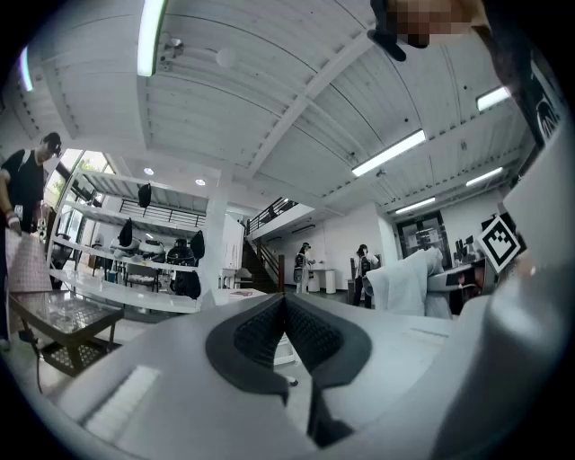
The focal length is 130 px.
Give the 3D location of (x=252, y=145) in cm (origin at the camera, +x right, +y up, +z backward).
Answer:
(-55.2, 135.8, -196.5)

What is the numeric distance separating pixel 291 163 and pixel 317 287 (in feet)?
13.189

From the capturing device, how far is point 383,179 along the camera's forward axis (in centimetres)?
268.6

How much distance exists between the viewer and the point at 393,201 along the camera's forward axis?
368.8 cm

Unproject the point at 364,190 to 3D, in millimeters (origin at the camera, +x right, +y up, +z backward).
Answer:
(2053, 989, -3203)

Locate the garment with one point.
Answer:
(409,282)

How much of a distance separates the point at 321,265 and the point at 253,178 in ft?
12.153

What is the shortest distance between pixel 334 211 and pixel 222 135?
133.90 inches

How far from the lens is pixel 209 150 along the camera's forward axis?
6.457 ft

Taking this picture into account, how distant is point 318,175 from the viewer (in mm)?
2731

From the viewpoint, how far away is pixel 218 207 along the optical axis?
1963 mm

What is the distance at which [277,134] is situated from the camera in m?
1.631

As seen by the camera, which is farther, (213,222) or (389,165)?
(389,165)

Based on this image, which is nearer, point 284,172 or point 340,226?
point 284,172

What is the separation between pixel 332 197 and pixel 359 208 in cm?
126.2

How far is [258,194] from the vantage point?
7.590 metres

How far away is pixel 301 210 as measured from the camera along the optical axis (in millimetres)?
4261

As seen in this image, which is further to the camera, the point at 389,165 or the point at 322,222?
the point at 322,222
